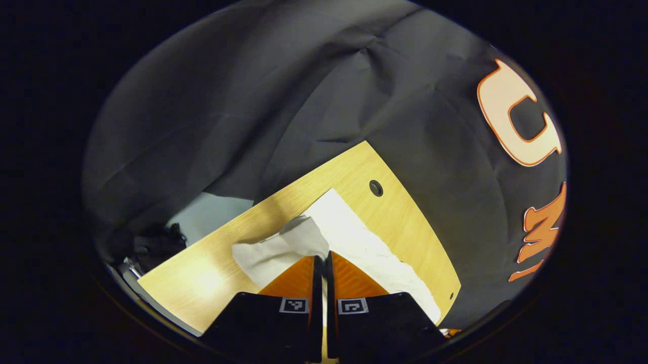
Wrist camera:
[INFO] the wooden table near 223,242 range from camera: 19 centimeters
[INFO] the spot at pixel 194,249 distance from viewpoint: 16 centimeters
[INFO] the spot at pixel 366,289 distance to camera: 7 centimeters
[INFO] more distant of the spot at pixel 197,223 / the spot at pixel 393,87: the spot at pixel 197,223
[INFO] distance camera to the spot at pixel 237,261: 18 centimeters
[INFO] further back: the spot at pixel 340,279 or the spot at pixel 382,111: the spot at pixel 382,111
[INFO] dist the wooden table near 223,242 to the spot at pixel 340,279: 19 centimeters
